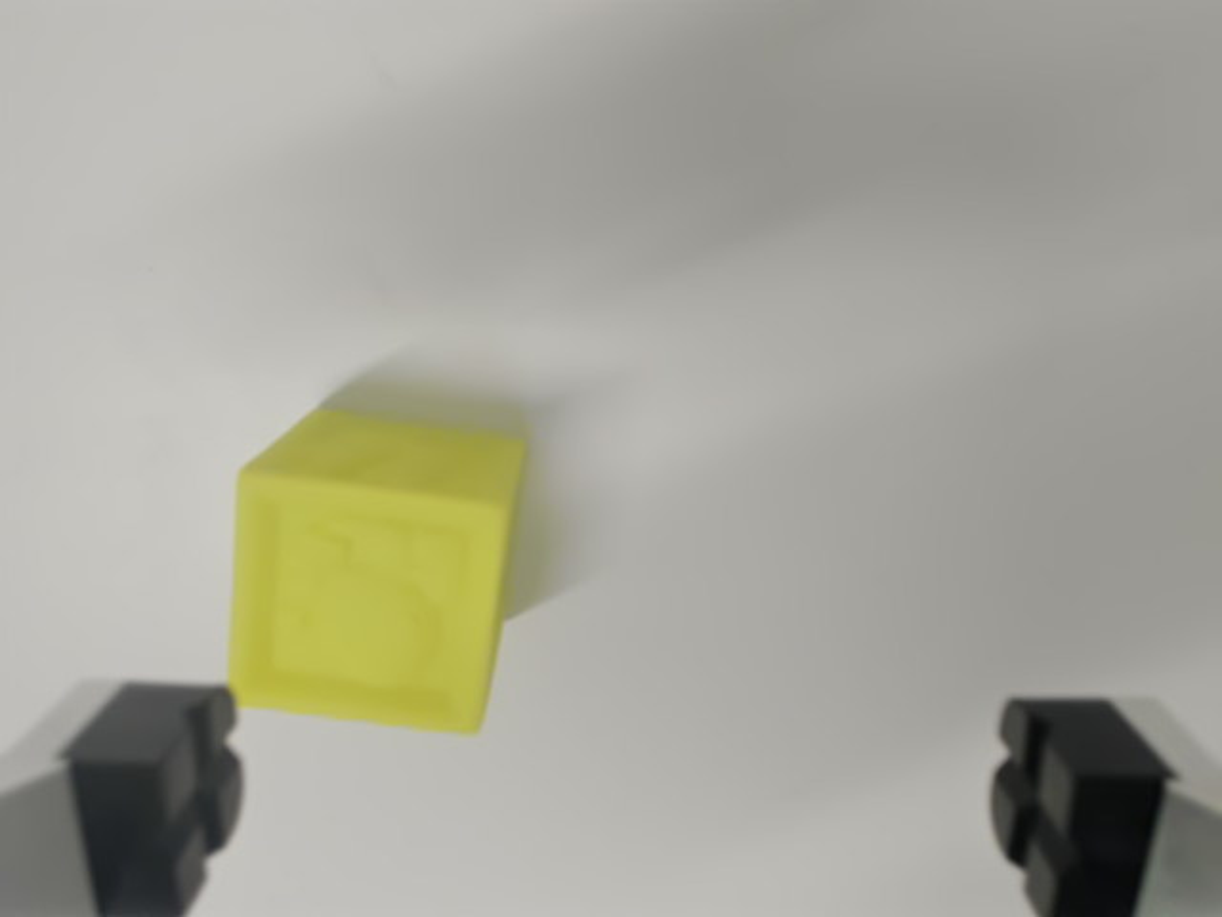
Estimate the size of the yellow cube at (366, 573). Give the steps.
True size ≈ 7.2 cm
Endpoints: (346, 717), (388, 420)
Apparent size = √((388 − 346)² + (717 − 420)²) = 300 px
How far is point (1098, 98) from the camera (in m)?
0.226
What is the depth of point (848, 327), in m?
0.241
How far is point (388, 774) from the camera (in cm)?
27.6
